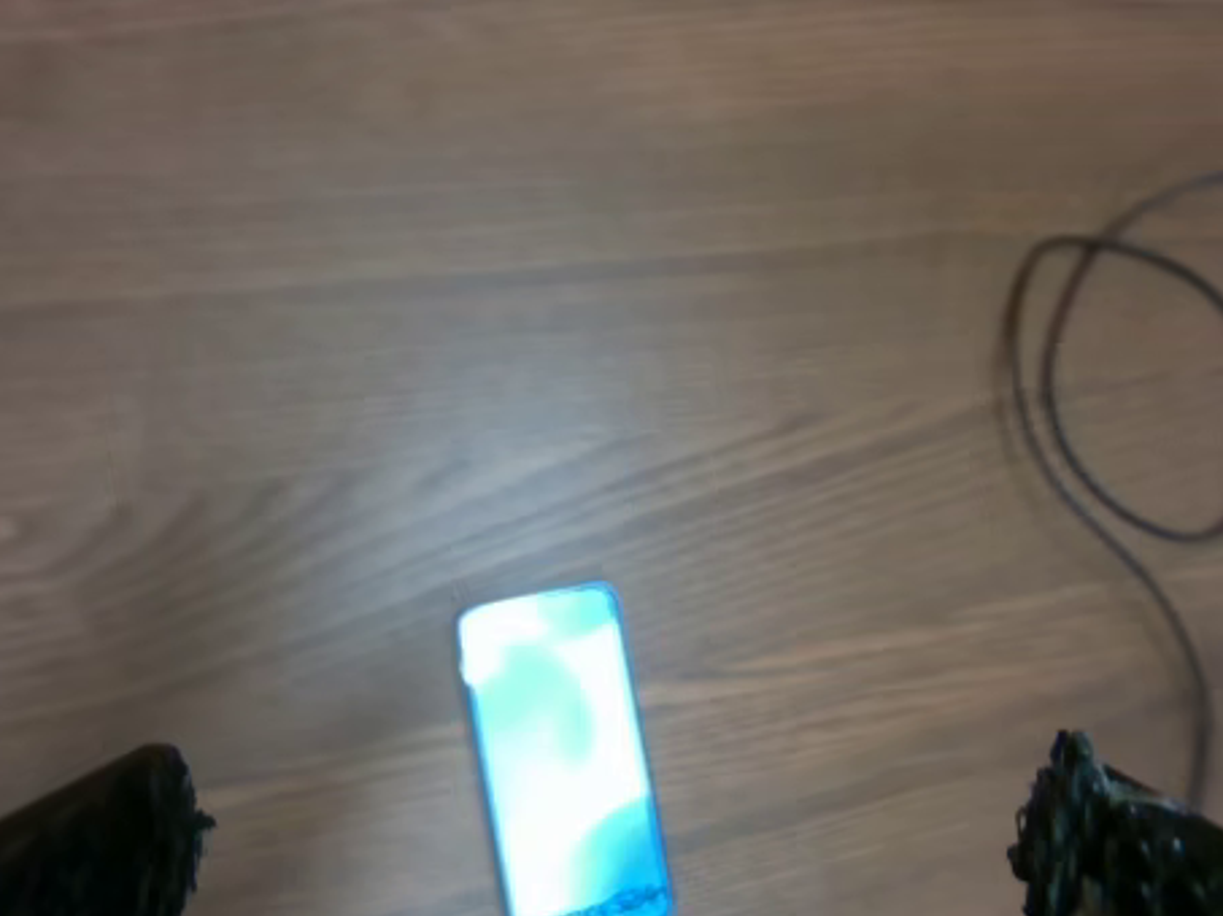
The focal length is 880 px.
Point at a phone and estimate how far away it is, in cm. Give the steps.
Pixel: (579, 844)
Endpoints: (485, 787), (646, 757)
Size in pixels = sqrt((646 - 485)^2 + (787 - 757)^2) = 164 px
Real size ≈ 7.6 cm
Depth = focal length * real size / size in pixels = 880 * 7.6 / 164 = 40.8 cm
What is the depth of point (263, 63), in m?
0.42
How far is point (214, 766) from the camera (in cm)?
36.6
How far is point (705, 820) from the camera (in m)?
0.42
